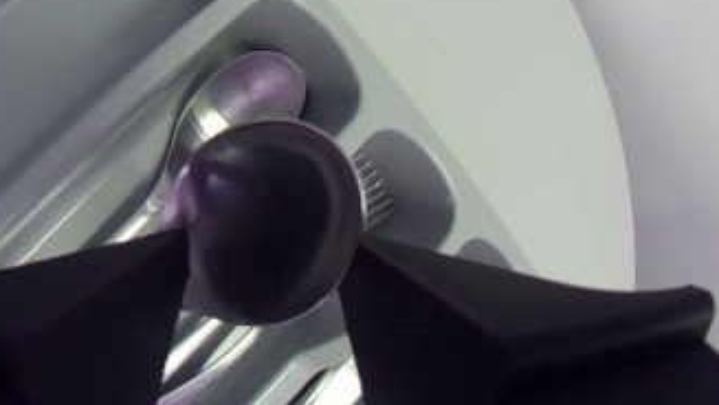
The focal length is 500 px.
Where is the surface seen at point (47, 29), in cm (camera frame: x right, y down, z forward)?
(-12.8, -6.8, 16.8)

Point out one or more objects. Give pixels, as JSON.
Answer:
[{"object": "spoon", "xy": [271, 210]}]

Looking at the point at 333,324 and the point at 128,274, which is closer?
the point at 128,274

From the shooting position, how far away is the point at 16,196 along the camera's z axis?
125mm

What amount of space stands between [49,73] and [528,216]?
290 mm

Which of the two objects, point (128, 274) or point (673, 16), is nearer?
point (128, 274)

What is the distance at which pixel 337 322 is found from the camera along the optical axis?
0.685ft

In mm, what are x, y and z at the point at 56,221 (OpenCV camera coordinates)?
(-119, 12, 173)

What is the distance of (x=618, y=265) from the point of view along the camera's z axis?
39.6 centimetres

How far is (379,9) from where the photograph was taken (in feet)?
0.846

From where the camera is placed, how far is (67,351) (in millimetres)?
60

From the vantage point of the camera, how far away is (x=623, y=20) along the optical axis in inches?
14.44

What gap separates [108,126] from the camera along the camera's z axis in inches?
5.42

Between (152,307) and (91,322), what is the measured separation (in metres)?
0.030

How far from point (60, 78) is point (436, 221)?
0.554 ft

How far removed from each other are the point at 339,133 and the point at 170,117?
0.238 feet

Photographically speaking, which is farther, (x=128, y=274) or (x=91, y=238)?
(x=91, y=238)

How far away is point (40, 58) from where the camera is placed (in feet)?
0.548
